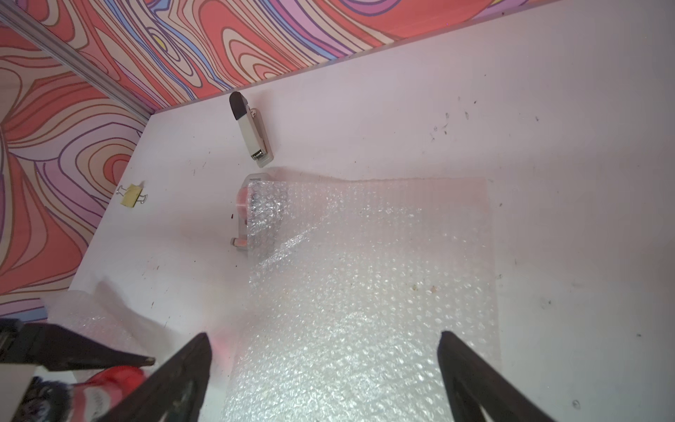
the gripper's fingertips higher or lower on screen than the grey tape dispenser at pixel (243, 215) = lower
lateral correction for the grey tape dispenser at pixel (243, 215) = left
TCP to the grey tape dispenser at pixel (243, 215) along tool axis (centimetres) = 25
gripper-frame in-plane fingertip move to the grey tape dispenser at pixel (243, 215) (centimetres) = left: 13; down: 8
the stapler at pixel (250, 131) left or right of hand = left
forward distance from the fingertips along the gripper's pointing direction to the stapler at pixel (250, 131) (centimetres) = 38
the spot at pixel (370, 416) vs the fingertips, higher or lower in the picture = lower
